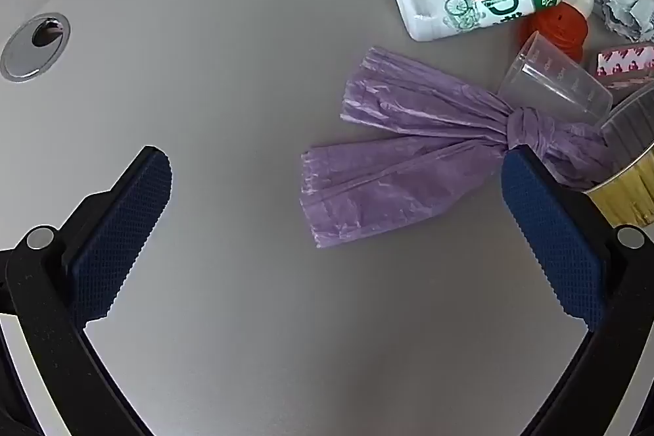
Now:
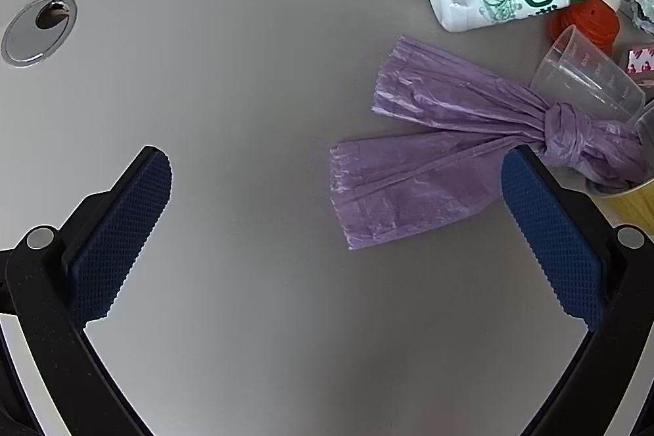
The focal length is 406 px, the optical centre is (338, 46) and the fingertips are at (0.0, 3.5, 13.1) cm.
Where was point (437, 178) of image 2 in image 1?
[400, 180]
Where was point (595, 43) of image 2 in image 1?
[560, 47]
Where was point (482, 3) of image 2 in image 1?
[446, 13]
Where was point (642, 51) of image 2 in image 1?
[612, 53]
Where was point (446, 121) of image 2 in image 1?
[411, 126]
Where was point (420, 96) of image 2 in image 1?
[386, 104]
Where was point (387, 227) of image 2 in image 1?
[352, 227]
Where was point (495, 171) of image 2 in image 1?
[458, 173]
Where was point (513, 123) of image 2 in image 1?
[475, 128]
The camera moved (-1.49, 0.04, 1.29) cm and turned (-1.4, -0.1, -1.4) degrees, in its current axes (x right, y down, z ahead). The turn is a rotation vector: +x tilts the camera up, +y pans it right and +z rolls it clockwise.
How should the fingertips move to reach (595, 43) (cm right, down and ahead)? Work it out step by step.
Match in image 1: (560, 47)
Lens distortion: too large to triangulate
Estimated depth ≈ 19.2 cm
Right of the camera ≈ 14.2 cm
Down from the camera ≈ -0.2 cm
Offset = (right, down, depth) − fingertips = (14.2, -0.2, 19.2) − (0.0, 3.5, 13.1) = (14.2, -3.7, 6.1) cm
Between the fingers? no
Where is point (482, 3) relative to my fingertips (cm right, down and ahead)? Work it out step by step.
Match in image 1: (446, 13)
Lens distortion: too large to triangulate
Estimated depth ≈ 19.3 cm
Right of the camera ≈ 7.2 cm
Down from the camera ≈ -2.2 cm
Offset = (right, down, depth) − fingertips = (7.2, -2.2, 19.3) − (0.0, 3.5, 13.1) = (7.2, -5.7, 6.2) cm
Between the fingers? no
